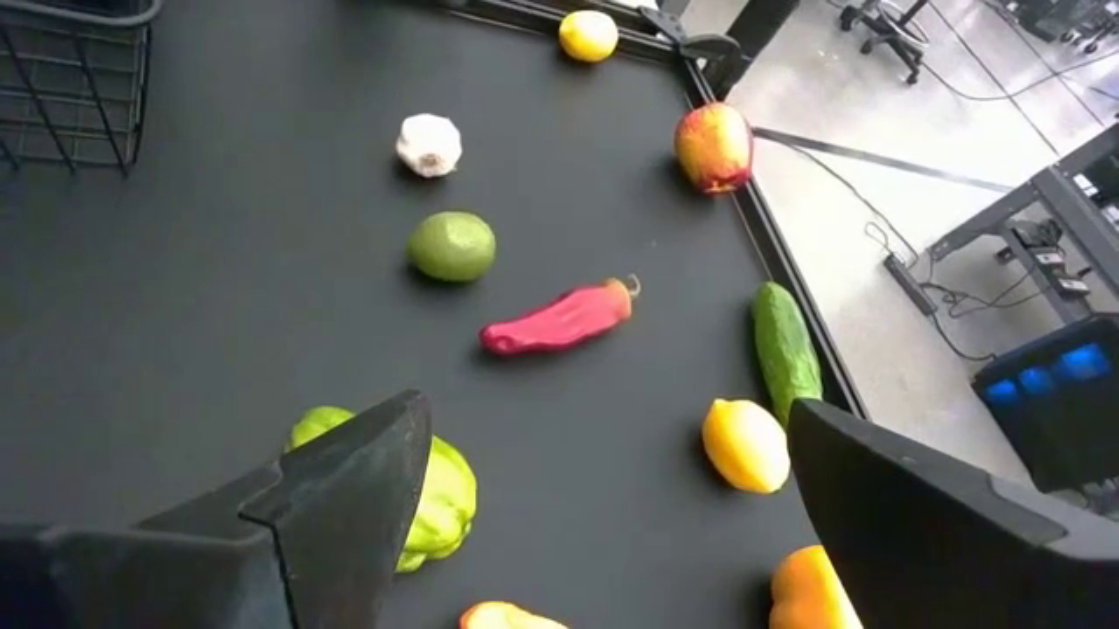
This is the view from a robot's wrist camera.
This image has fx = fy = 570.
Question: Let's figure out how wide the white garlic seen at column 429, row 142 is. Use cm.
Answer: around 5 cm

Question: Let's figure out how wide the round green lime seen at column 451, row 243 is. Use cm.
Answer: around 6 cm

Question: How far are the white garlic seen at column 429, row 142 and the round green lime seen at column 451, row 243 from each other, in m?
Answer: around 0.10 m

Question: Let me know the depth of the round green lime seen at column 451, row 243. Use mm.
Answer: around 375 mm

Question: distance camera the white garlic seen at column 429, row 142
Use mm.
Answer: around 422 mm

